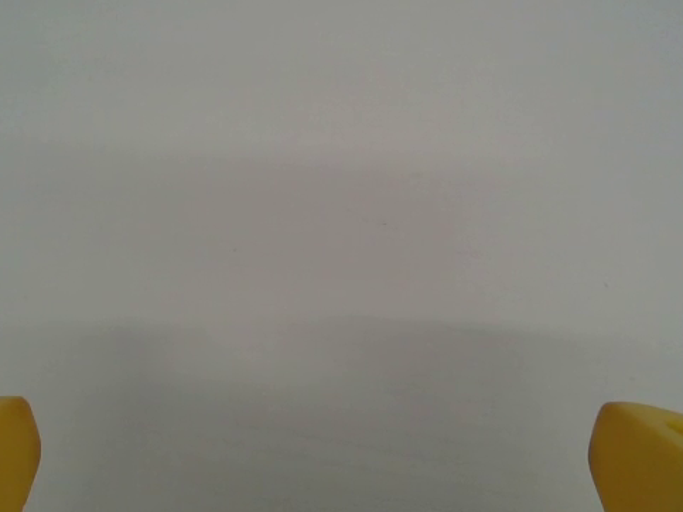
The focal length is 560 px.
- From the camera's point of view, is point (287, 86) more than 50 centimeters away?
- No.
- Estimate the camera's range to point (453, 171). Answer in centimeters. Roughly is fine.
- 21 centimeters.
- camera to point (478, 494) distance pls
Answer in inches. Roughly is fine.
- 6 inches.
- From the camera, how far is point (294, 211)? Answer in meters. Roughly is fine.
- 0.20 meters.
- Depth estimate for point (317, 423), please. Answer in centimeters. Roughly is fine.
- 16 centimeters.
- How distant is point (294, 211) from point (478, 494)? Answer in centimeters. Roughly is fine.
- 11 centimeters.
